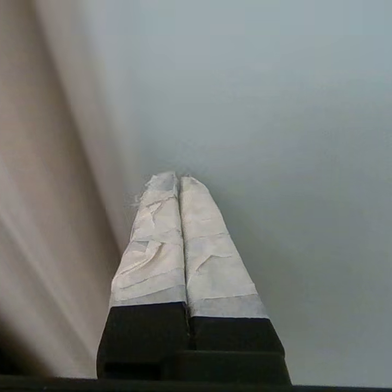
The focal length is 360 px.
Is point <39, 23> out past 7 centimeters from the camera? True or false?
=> True.
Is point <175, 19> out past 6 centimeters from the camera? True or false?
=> True.
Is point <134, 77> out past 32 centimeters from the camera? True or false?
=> False.
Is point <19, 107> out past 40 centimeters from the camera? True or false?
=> False.
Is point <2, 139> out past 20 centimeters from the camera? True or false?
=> False.
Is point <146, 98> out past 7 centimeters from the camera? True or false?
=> True.
